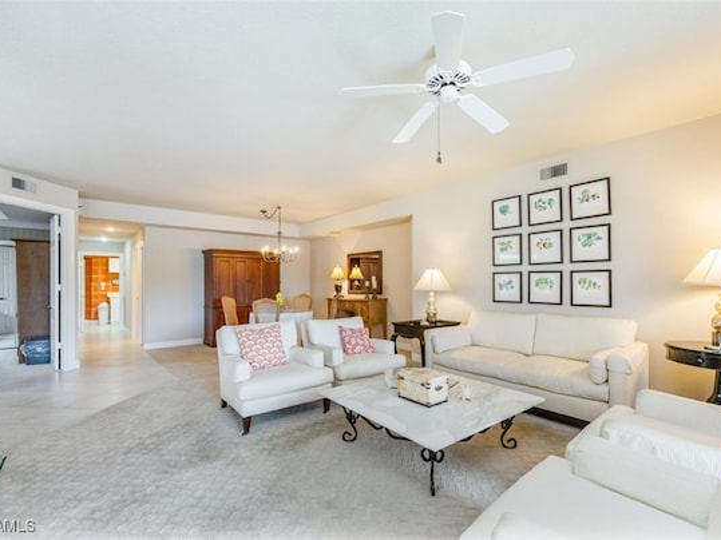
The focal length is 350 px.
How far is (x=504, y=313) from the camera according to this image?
13.3ft

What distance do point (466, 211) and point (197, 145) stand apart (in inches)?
130

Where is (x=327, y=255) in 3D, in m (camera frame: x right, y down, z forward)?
(-0.75, -0.32, 8.21)

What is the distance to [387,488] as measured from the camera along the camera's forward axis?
211 centimetres

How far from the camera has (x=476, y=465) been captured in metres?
2.33

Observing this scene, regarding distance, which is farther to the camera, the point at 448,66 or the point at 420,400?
the point at 420,400

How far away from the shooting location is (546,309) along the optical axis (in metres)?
3.95

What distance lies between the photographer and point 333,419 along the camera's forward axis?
10.4ft

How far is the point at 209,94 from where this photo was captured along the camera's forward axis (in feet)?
8.45

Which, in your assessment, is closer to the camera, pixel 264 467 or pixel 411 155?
pixel 264 467

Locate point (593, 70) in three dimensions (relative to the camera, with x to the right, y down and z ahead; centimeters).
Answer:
(151, -129, 221)

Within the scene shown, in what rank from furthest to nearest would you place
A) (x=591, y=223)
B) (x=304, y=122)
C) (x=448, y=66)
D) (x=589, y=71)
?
(x=591, y=223)
(x=304, y=122)
(x=589, y=71)
(x=448, y=66)

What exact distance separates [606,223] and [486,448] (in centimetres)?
254

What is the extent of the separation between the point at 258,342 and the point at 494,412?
220 centimetres

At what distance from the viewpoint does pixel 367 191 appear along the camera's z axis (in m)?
5.33

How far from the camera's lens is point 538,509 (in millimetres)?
1227

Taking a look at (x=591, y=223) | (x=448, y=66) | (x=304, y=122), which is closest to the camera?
(x=448, y=66)

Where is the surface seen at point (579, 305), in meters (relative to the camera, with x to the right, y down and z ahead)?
(2.36, 0.38, 3.67)

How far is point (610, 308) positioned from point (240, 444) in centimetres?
365

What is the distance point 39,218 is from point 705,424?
30.8 feet

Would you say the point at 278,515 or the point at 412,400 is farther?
the point at 412,400

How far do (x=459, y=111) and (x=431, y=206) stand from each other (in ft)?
7.98

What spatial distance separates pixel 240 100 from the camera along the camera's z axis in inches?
105
